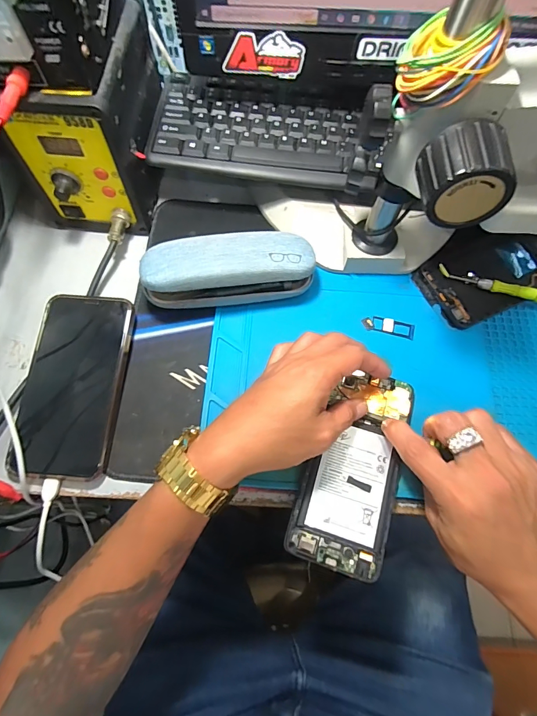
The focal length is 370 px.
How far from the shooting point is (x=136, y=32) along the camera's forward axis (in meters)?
0.320

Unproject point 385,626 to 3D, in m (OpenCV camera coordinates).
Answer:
(0.124, 0.286, 0.402)

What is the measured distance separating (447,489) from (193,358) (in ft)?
0.749

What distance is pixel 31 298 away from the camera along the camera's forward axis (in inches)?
14.15

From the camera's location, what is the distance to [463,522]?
9.88 inches

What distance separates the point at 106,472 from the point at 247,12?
0.394 meters

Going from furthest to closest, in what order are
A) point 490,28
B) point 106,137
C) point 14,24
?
point 106,137, point 14,24, point 490,28

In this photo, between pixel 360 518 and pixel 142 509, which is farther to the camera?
pixel 360 518

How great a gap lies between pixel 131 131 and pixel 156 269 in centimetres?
12.8

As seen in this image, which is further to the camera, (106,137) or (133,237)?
(133,237)

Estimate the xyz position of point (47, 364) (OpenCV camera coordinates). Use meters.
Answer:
(-0.225, 0.007, 0.375)

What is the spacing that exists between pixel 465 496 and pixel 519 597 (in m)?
0.081

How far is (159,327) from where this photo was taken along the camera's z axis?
356 mm

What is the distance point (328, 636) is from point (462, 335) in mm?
347

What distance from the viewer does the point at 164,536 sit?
0.245 meters

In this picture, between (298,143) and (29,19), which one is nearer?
(29,19)

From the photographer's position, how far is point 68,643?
23.6 cm

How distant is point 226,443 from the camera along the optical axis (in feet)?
0.815

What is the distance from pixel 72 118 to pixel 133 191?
0.075m

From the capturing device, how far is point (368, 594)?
423 millimetres

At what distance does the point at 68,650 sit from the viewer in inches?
9.27

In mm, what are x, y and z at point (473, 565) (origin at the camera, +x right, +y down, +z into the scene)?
(140, 142, 259)

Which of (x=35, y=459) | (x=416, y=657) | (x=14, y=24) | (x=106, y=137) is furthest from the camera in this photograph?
(x=416, y=657)
